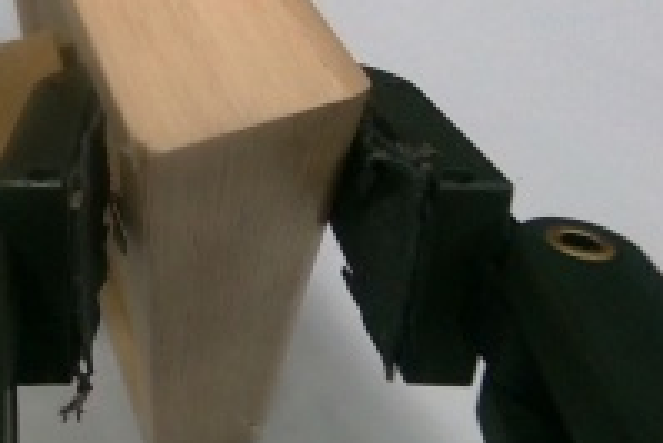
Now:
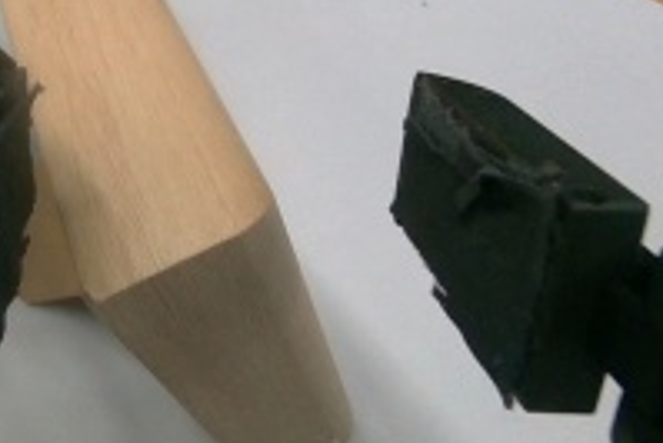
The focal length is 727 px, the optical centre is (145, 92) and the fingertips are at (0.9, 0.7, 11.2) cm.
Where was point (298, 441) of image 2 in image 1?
[219, 426]
